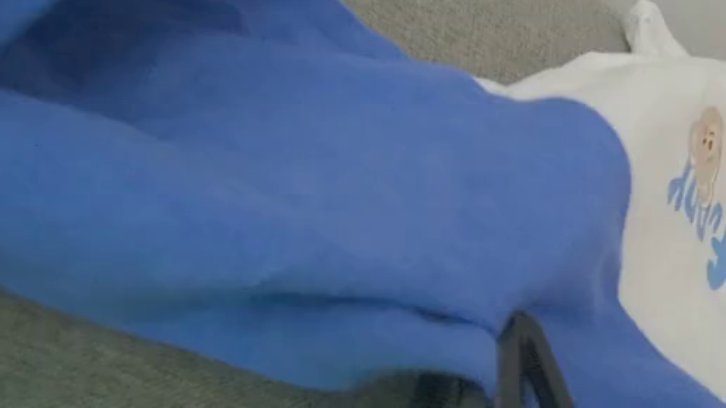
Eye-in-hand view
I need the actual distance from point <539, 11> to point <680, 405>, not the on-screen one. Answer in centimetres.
19.3

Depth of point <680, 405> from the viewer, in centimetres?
12.5

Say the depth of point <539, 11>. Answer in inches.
10.9

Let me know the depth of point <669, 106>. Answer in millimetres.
185

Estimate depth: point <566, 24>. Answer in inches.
11.2

